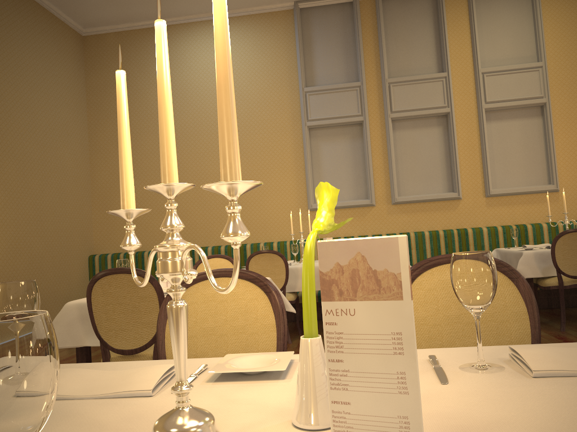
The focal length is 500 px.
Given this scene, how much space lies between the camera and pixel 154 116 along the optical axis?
7529 millimetres

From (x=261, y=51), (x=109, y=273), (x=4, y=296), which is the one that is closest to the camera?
(x=4, y=296)

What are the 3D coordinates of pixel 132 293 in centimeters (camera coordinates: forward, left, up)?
(267, 83, -41)

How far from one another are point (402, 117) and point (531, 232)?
7.59 ft

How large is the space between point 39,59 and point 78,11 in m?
1.06

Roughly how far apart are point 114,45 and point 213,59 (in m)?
1.58

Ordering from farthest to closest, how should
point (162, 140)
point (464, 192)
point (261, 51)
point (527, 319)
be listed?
point (261, 51)
point (464, 192)
point (527, 319)
point (162, 140)

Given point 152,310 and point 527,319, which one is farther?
point 152,310

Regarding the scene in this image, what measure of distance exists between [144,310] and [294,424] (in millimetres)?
2099

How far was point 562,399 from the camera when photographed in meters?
0.78

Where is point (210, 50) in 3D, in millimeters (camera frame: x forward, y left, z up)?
(7457, 1165, 2468)

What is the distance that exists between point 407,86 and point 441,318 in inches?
236

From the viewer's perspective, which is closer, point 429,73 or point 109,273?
point 109,273

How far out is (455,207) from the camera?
6918mm

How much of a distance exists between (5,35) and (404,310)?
266 inches

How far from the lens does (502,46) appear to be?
22.9 ft

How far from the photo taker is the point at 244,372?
3.43 ft

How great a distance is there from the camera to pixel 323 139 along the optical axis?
7.26m

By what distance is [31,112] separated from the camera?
20.7 feet

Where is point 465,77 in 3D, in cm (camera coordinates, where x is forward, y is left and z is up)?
(697, -247, 194)

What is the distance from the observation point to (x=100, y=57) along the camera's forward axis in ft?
25.2

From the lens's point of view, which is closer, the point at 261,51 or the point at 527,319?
the point at 527,319

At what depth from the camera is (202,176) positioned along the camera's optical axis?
24.3ft
